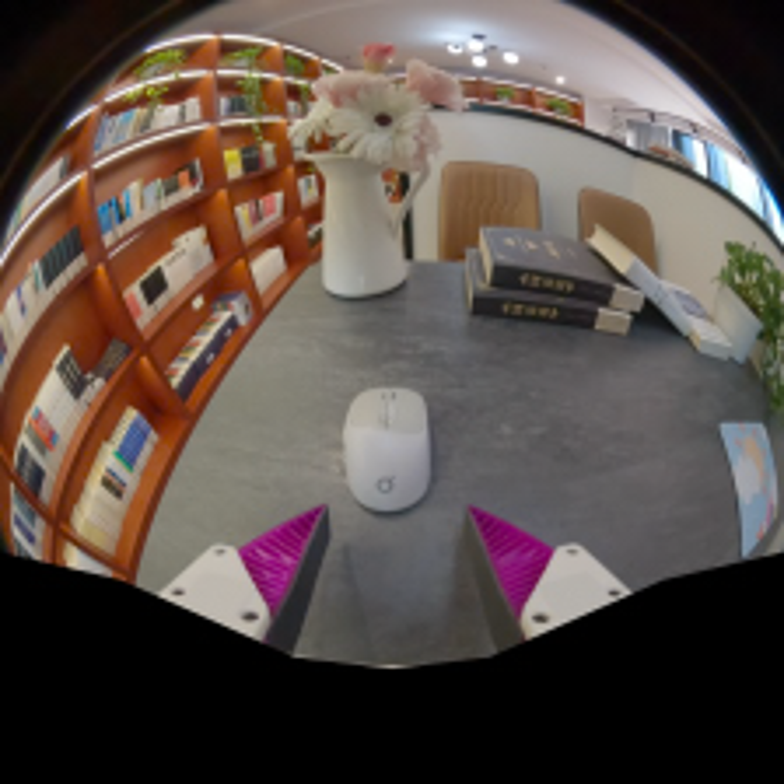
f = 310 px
1. I'm curious how wide the white computer mouse @ (386, 449) is. A rough figure will do.
6 cm.
2. Which lies at a shorter distance from the camera: the grey table @ (526, 404) or the white computer mouse @ (386, 449)?
The white computer mouse.
